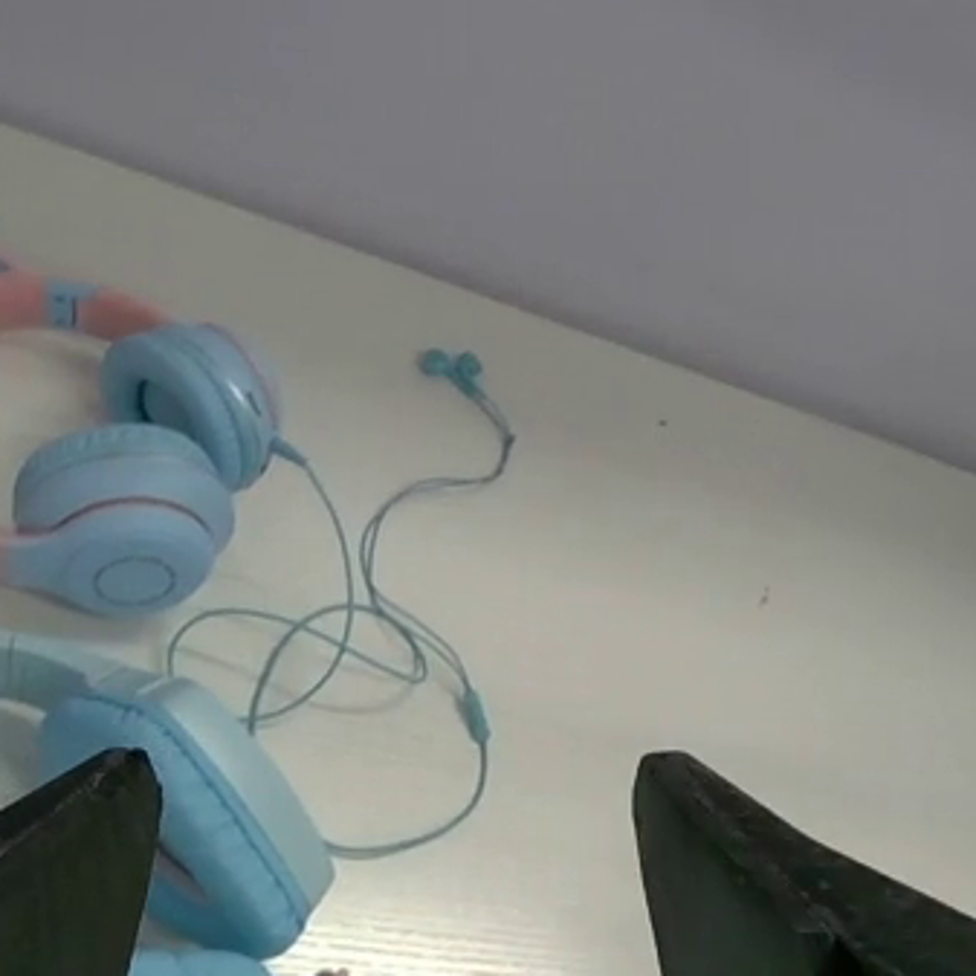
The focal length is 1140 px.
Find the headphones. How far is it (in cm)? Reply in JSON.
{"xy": [120, 531], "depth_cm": 44.3}
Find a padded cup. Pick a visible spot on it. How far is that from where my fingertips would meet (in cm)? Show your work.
Where the fingertips would meet: at (389, 771), depth ≈ 14.9 cm
Padded cup: at (183, 377), depth ≈ 48.8 cm
Ahead = object depth - fingertip depth = 48.8 - 14.9 = 33.9 cm
Right of the fingertips ≈ -10.2 cm
Down from the fingertips ≈ -13.2 cm
Distance = sqrt(ahead^2 + right^2 + down^2) = sqrt(33.9^2 + (-10.2)^2 + (-13.2)^2) = 37.8 cm
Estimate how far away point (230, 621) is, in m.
0.53
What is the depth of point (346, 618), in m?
0.55
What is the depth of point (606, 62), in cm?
61.2
